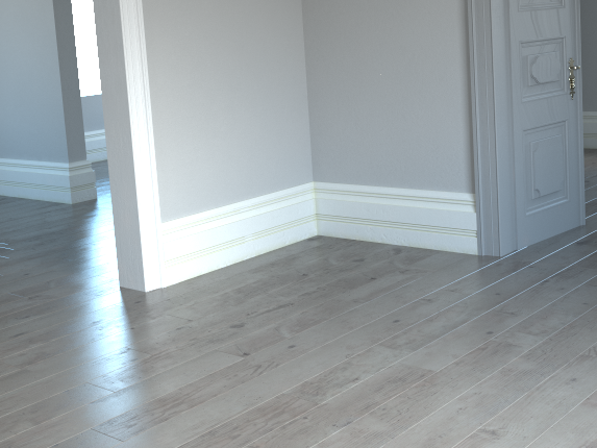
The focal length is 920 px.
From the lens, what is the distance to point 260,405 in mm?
3537

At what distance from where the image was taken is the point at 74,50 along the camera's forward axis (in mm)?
7841

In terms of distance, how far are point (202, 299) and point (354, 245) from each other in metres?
1.33

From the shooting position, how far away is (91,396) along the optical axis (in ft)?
12.1

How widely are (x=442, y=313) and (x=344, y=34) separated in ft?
6.93

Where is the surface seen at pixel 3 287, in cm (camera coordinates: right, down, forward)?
(-174, 38, 539)

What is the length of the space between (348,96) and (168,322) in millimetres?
2080

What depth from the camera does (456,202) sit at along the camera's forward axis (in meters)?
5.53

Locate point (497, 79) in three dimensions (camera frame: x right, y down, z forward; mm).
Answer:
(1112, -812, 5240)

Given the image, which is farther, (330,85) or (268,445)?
(330,85)

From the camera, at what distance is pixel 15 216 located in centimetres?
755

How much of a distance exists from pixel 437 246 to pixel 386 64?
3.76 feet

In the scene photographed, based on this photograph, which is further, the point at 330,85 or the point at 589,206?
the point at 589,206

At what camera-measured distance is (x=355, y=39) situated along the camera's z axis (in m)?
5.76

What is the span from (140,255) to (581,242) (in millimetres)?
2609

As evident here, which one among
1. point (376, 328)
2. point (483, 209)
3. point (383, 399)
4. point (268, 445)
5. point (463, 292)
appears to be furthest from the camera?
point (483, 209)

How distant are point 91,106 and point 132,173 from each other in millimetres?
5761

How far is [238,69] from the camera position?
5554mm

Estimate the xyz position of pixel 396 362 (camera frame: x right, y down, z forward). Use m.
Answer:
(0.40, 0.56, 3.91)

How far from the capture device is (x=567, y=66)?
577 cm

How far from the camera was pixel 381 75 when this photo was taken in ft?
18.7

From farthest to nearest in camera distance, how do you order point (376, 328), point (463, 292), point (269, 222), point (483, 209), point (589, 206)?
point (589, 206), point (269, 222), point (483, 209), point (463, 292), point (376, 328)
